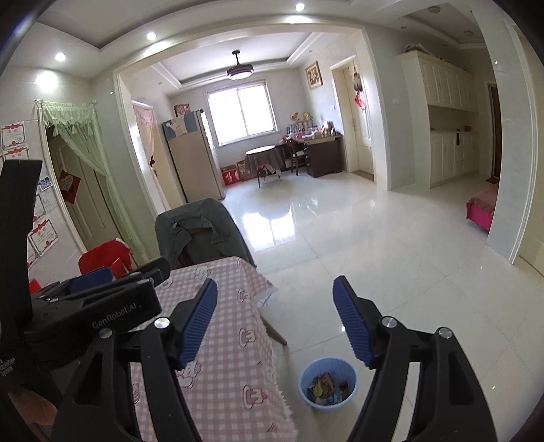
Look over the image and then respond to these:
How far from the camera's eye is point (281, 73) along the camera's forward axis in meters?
4.077

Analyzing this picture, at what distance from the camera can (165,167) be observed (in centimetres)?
301.8

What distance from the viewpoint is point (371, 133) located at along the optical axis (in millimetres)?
2620

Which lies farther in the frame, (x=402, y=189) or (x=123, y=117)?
(x=402, y=189)

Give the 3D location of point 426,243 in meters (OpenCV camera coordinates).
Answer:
(1.384, 0.142, 1.517)

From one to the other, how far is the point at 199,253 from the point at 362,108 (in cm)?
341.1

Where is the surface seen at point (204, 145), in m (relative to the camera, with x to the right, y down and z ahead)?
(-1.231, -1.488, 3.402)

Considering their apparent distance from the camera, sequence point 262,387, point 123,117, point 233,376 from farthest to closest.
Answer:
point 123,117
point 233,376
point 262,387

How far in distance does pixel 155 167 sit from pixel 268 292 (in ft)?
9.422

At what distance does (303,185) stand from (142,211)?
100.82 inches

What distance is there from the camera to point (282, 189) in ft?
11.883

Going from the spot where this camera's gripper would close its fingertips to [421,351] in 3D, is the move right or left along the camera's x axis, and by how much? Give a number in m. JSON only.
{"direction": "right", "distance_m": 0.064}

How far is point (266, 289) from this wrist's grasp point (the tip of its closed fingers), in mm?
715

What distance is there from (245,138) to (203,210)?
3.941 meters

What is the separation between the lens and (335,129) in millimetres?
3709

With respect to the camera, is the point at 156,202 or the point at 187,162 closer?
the point at 156,202

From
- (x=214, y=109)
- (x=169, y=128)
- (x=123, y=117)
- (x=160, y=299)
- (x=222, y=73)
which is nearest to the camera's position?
(x=160, y=299)

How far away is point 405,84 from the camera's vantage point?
204.7 cm

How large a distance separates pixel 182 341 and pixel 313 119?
5.214 m

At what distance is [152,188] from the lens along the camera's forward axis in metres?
2.194

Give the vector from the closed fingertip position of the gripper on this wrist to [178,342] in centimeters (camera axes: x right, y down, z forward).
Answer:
(-4.1, 1.2, -5.7)

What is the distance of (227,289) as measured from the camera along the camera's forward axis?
59.2 centimetres

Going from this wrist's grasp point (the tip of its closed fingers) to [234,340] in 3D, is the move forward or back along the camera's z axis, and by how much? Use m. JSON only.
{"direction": "forward", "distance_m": 0.301}

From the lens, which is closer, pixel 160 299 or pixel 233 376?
pixel 233 376

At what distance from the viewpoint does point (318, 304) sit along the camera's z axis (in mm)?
1329

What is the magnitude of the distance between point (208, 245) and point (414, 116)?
3.195 meters

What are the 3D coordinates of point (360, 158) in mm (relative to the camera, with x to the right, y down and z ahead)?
(1661, -1332, 3594)
